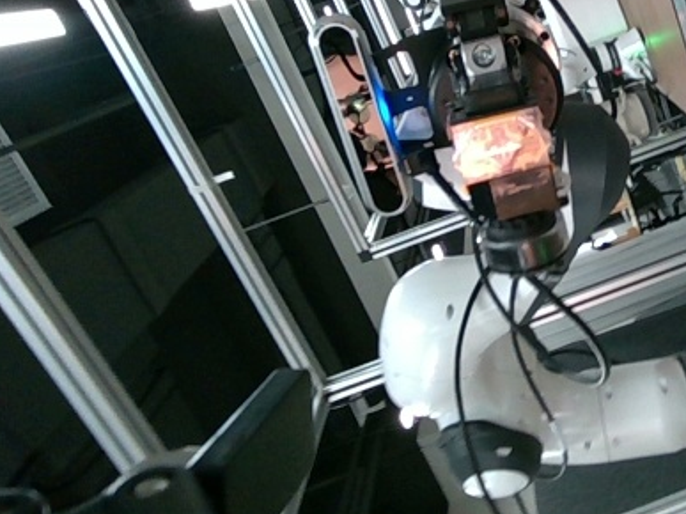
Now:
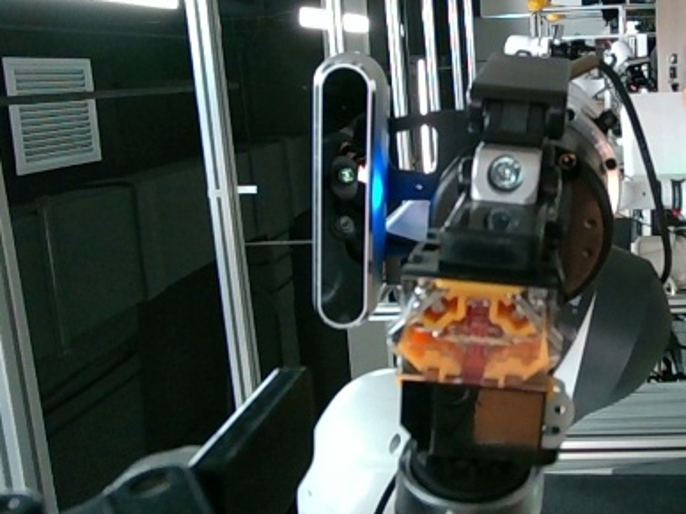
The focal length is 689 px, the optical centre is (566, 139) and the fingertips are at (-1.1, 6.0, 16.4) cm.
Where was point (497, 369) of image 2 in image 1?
[520, 161]
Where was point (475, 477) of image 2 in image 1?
[527, 226]
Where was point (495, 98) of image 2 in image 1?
[459, 11]
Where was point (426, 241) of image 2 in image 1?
[455, 112]
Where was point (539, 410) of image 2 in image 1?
[554, 182]
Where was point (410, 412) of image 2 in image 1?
[479, 203]
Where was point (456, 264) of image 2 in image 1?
[477, 111]
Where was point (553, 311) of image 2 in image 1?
[540, 121]
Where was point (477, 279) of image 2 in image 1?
[492, 114]
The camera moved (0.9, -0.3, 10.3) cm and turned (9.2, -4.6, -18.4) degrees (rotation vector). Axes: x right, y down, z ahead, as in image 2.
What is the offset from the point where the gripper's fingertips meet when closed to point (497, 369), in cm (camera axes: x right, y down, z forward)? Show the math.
Match in image 1: (520, 161)
Lens distortion: small
With the camera's turn undone = (520, 161) rotated by (-9.2, 4.6, 18.4) degrees = (552, 264)
Disparity in y = 264 - 369 = -105 px
Pixels from centre = 264 - 139 = 125 px
Depth = (focal length * move down - pixels from centre * move ahead) / disparity = (689 * (-0.3) - 125 * 10.3) / (-105) = (-206.7 - 1287.5) / (-105) = -1494.2 / (-105) = 14.2 cm
Right of the camera = (x - centre x) * depth / focal length = (497 - 566) * 14.2 / 689 = -1.4 cm
Down from the camera = (y - centre y) * depth / focal length = (369 - 139) * 14.2 / 689 = 4.7 cm
Offset = (right, down, depth) - fingertips = (-1.4, 4.7, 14.2) - (-1.1, 6.0, 16.4) = (-0.3, -1.3, -2.2) cm
Would the fingertips close on that exact spot? maybe
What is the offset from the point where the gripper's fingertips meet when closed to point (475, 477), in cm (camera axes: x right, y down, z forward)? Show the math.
Match in image 1: (527, 226)
Lens distortion: small
With the camera's turn undone = (527, 226) rotated by (-9.2, 4.6, 18.4) degrees = (537, 331)
Disparity in y = 331 - 477 = -146 px
Pixels from centre = 331 - 139 = 192 px
Depth = (focal length * move down - pixels from centre * move ahead) / disparity = (689 * (-0.3) - 192 * 10.3) / (-146) = (-206.7 - 1977.6) / (-146) = -2184.3 / (-146) = 15.0 cm
Right of the camera = (x - centre x) * depth / focal length = (475 - 566) * 15.0 / 689 = -2.0 cm
Down from the camera = (y - centre y) * depth / focal length = (477 - 139) * 15.0 / 689 = 7.4 cm
Offset = (right, down, depth) - fingertips = (-2.0, 7.4, 15.0) - (-1.1, 6.0, 16.4) = (-0.9, 1.4, -1.4) cm
Would the fingertips close on that exact spot? maybe
